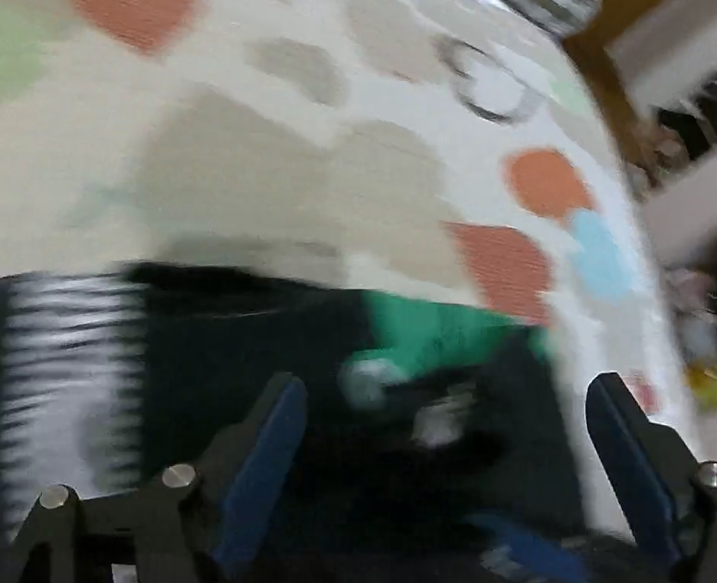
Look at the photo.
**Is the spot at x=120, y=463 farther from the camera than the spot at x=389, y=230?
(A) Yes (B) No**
(B) No

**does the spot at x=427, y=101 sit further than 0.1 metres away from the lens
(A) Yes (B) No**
(A) Yes

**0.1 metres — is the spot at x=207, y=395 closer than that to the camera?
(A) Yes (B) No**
(B) No

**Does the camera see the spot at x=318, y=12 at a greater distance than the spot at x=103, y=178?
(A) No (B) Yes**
(B) Yes

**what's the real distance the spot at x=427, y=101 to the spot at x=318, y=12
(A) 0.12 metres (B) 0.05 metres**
(A) 0.12 metres

